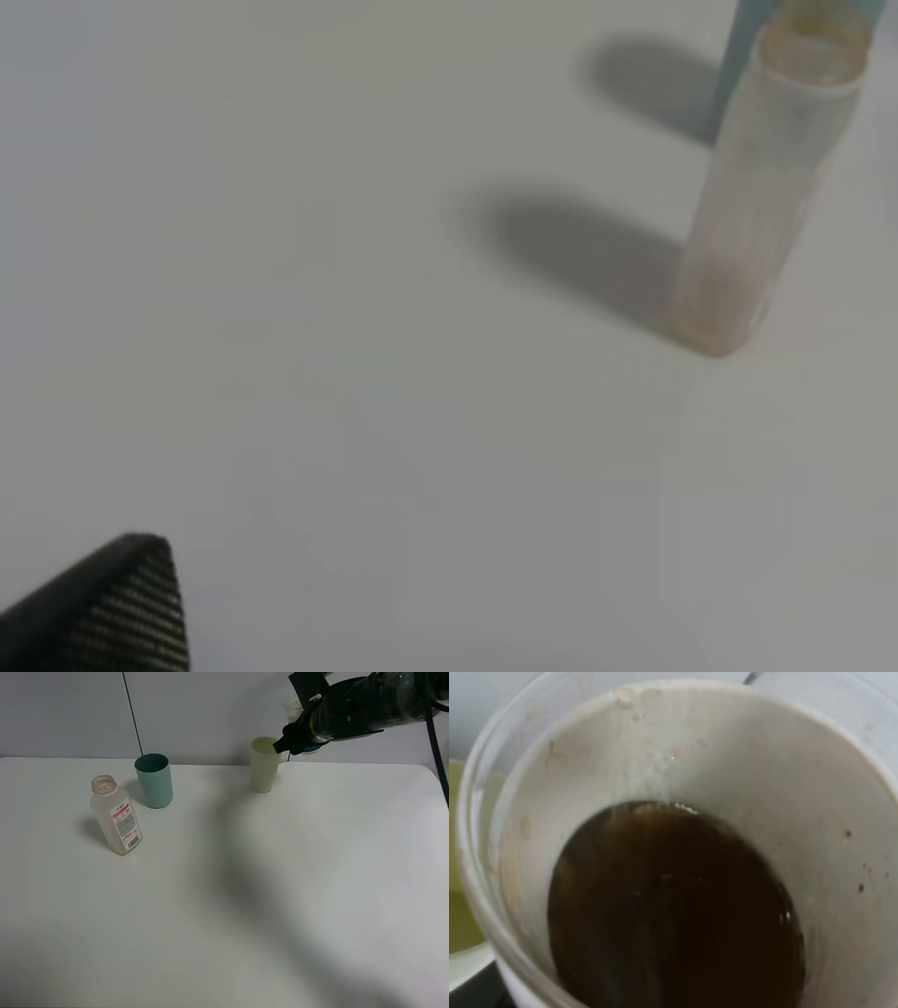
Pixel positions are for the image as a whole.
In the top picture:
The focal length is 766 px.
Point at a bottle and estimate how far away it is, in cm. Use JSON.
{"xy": [761, 201], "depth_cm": 30.3}
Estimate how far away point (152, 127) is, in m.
0.435
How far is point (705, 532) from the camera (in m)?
0.325
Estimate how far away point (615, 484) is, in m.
0.335
